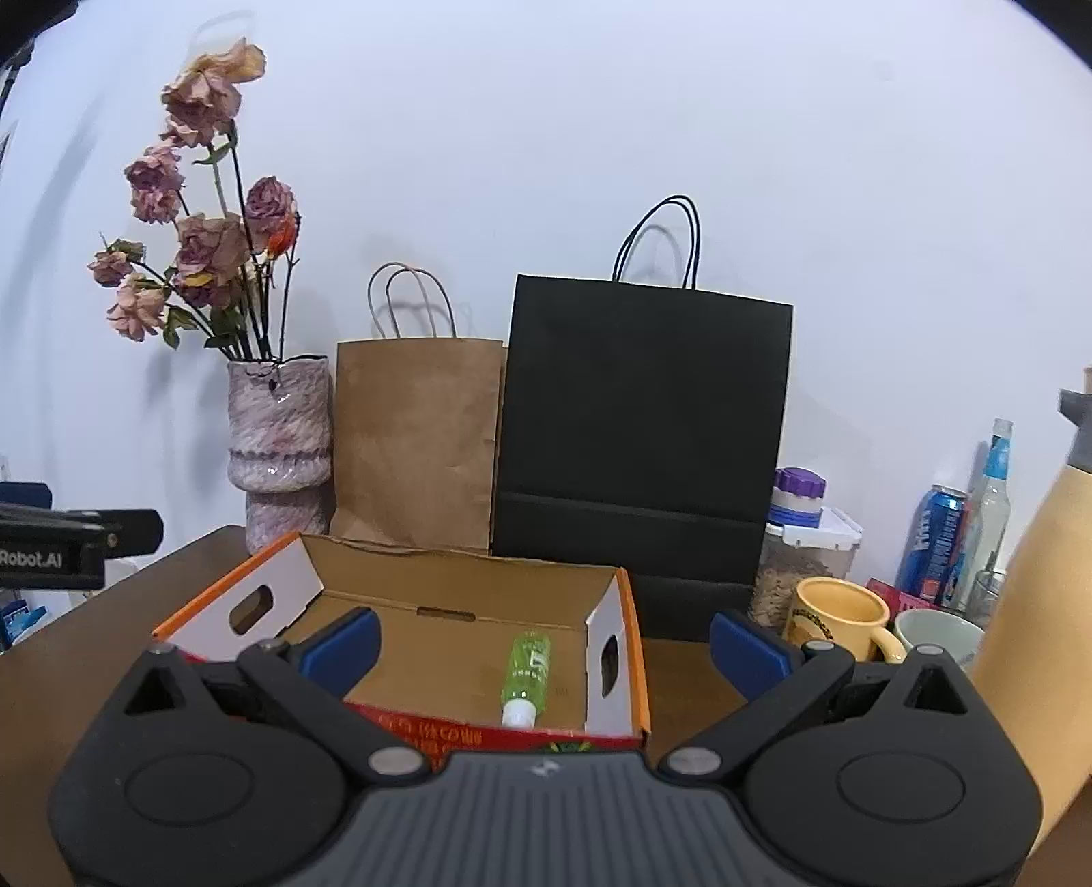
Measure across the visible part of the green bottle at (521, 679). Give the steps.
True size ≈ 3.0 cm
Endpoints: (505, 678), (547, 682)
Size in pixels = √((547 - 505)² + (682 - 678)²) = 42 px
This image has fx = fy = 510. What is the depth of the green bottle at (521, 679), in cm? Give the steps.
Distance = focal length · true size / size in pixels = 510 · 3.0 / 42 = 36.4 cm
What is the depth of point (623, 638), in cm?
36.0
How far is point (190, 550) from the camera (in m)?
0.543
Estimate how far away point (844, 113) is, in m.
0.399
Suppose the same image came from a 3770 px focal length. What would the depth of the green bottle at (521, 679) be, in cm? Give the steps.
Distance = focal length · true size / size in pixels = 3770 · 3.0 / 42 = 269.3 cm
